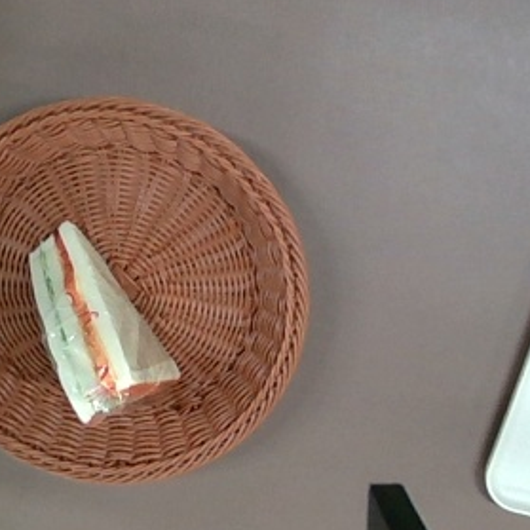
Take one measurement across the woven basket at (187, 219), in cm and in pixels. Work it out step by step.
True span: about 28.9 cm
Opposite edges: (109, 99), (109, 481)
Span in pixels = 481 - 99 = 382 px
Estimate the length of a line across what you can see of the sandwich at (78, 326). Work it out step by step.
True span: about 6.6 cm
Opposite edges: (47, 347), (126, 297)
Span in pixels = sqrt((126 - 47)^2 + (347 - 297)^2) = 93 px
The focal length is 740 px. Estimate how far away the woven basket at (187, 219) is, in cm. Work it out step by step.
Depth = focal length * true span / span in pixels = 740 * 28.9 / 382 = 56.0 cm
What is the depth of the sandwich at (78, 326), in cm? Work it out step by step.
Depth = focal length * true span / span in pixels = 740 * 6.6 / 93 = 52.5 cm
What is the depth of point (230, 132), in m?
0.569
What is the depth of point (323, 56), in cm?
55.7
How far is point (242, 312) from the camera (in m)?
0.582
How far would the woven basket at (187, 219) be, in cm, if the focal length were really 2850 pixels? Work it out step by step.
Depth = focal length * true span / span in pixels = 2850 * 28.9 / 382 = 215.6 cm
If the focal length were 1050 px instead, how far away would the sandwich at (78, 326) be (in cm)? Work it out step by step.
Depth = focal length * true span / span in pixels = 1050 * 6.6 / 93 = 74.5 cm
